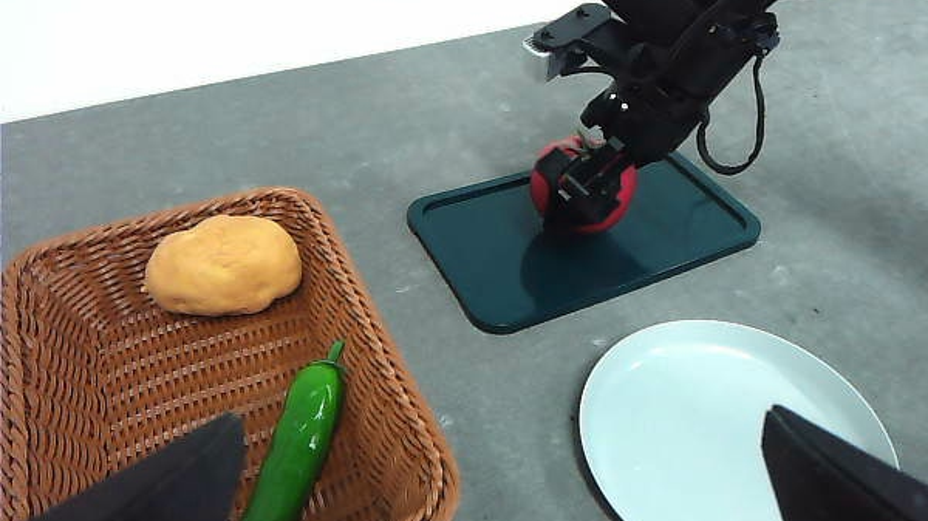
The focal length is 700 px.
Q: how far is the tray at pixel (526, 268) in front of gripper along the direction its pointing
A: 39.9cm
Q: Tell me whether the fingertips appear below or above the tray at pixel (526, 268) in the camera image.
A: below
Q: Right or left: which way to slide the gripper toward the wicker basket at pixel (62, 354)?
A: left
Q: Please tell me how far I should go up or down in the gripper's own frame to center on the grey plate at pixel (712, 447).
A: 18.7cm down
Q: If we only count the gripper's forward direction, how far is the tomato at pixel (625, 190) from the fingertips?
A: 42.2cm
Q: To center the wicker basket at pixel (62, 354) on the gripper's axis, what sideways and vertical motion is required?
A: 26.5cm left; 12.8cm down
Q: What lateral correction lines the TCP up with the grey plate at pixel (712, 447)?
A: 12.5cm right
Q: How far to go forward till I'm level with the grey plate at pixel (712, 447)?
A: 25.8cm
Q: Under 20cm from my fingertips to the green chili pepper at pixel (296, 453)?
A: no
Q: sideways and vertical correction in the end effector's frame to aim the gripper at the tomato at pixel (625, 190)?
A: 9.1cm right; 6.8cm down
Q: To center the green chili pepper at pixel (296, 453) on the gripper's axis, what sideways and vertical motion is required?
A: 11.2cm left; 15.5cm down
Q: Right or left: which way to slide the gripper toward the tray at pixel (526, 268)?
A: right
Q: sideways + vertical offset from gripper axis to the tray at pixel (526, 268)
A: 1.4cm right; 12.3cm down
